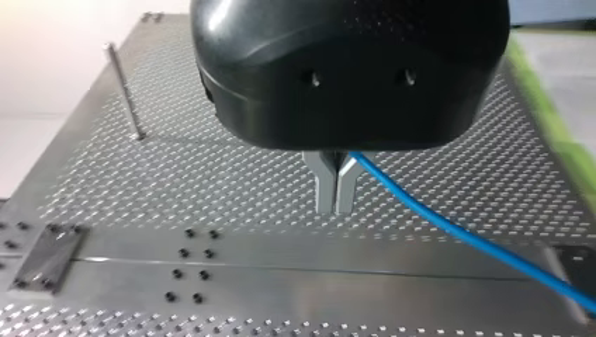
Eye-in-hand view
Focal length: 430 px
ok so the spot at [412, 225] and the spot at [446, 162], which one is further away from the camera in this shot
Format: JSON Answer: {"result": "spot at [446, 162]"}
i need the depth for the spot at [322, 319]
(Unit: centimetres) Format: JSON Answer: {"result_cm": 45.5}
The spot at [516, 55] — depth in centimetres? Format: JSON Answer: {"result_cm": 90.2}
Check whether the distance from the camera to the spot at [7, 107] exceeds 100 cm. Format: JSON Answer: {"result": true}
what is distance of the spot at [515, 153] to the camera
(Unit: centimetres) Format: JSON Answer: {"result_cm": 66.2}
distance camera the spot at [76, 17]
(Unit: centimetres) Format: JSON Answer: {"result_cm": 150.1}
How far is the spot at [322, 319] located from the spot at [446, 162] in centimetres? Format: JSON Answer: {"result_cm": 32.5}
